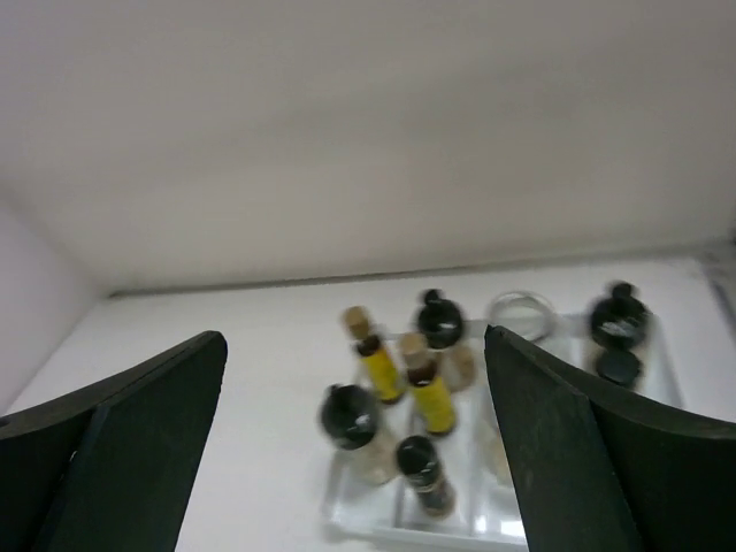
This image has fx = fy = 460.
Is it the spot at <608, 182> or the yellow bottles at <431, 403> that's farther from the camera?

the spot at <608, 182>

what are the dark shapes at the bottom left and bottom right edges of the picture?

the gripper's fingers

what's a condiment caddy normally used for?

it holds seasonings and sauces together so they're easy to carry and reach.

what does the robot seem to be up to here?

reaching toward a group of small containers

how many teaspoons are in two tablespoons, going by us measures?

six teaspoons

